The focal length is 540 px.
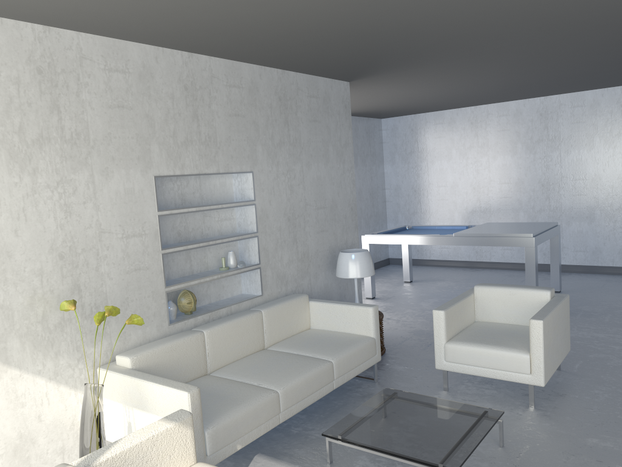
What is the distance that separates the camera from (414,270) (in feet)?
28.3

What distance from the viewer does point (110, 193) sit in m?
3.21

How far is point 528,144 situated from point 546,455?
18.9 ft

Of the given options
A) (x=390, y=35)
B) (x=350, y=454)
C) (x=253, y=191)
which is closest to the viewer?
(x=350, y=454)

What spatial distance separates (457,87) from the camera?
6133 mm

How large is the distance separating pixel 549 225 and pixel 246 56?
411cm

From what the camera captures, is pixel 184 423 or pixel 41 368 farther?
pixel 41 368

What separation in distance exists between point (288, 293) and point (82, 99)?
7.42 ft

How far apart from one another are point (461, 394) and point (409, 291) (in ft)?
11.2

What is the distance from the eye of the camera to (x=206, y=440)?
2.73 m

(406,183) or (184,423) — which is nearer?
(184,423)

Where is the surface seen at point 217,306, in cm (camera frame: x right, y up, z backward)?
(-70, -54, -403)

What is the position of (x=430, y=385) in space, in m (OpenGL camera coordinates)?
(0.89, -1.13, -4.00)

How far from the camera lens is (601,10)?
334cm

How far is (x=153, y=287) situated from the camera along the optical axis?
346cm

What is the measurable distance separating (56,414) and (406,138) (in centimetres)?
713

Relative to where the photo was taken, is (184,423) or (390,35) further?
(390,35)

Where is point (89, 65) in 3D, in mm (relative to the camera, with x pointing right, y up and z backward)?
(-1273, 962, -3097)

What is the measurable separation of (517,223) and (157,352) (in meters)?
4.99

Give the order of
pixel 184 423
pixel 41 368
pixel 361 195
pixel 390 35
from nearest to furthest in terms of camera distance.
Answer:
pixel 184 423 → pixel 41 368 → pixel 390 35 → pixel 361 195

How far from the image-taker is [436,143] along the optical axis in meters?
8.61

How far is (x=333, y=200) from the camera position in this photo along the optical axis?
5.09 metres

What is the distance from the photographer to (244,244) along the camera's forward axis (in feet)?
14.2
